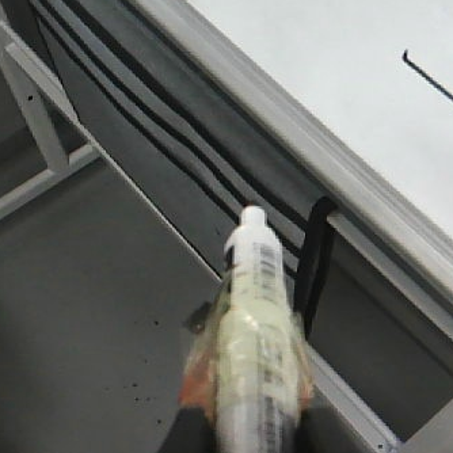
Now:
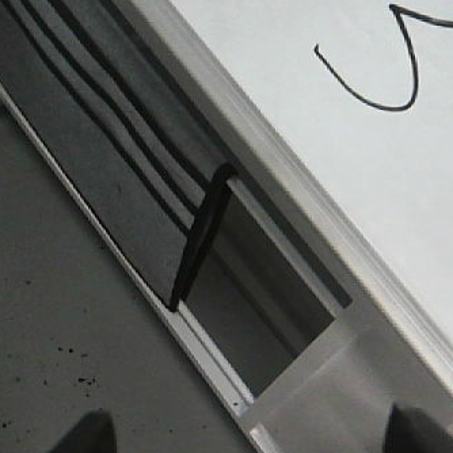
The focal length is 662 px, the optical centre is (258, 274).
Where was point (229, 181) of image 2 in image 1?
[330, 217]
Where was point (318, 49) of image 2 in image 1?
[407, 56]
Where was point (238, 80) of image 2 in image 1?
[314, 111]
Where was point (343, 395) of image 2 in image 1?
out of view
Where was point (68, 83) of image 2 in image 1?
[148, 131]
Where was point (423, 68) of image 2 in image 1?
out of view
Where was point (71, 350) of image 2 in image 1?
hidden
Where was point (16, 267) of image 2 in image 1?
[143, 309]
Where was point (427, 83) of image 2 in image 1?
out of view
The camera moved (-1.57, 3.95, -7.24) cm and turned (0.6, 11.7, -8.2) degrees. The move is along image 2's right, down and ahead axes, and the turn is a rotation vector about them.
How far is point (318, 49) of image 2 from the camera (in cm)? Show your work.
In image 1: (407, 56)
Lens distortion: small
Corrected for the turn = (407, 56) rotated by (-0.6, -11.7, 8.2) degrees = (297, 83)
Shift in y = 83 - 49 = 34 px
Pixels from centre = 83 - 274 = -191 px
Depth = (focal length * move down - pixels from centre * move ahead) / shift = (662 * 3.95 - (-191) * (-7.24)) / 34 = (2614.9 - 1382.84) / 34 = 1232.06 / 34 = 36.2 cm
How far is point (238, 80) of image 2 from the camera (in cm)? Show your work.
In image 1: (314, 111)
Lens distortion: small
Corrected for the turn = (314, 111) rotated by (-0.6, -11.7, 8.2) degrees = (201, 118)
Shift in y = 118 - 80 = 38 px
Pixels from centre = 118 - 274 = -156 px
Depth = (focal length * move down - pixels from centre * move ahead) / shift = (662 * 3.95 - (-156) * (-7.24)) / 38 = (2614.9 - 1129.44) / 38 = 1485.46 / 38 = 39.1 cm
